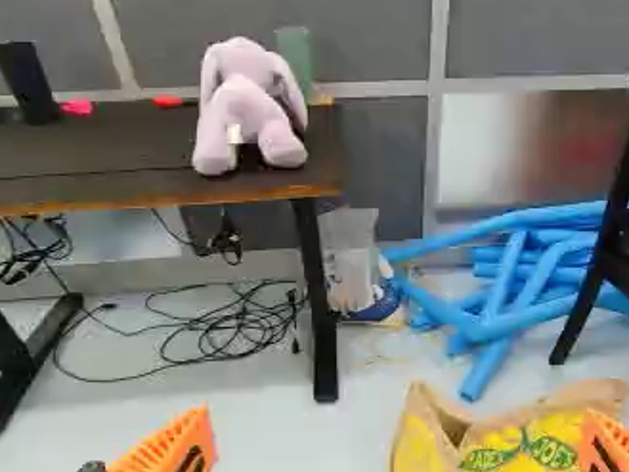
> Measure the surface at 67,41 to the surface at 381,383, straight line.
approx. 1.19 m
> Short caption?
Plush toy on a dark table
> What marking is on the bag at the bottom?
Green lettering on yellow
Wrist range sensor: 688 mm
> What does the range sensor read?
The wrist range sensor reads 688 mm.
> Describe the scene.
A pale lilac plush toy is slumped on a dark table against a grey paneled wall. Black cables lie tangled on the floor underneath, and a pile of blue foam-like tubes sits to the right. Orange gripper fingers and a brown and yellow bag appear at the bottom.
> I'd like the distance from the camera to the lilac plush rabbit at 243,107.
approx. 0.92 m
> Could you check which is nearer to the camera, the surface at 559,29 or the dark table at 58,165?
the dark table at 58,165
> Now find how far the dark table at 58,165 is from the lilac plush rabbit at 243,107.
approx. 0.42 m
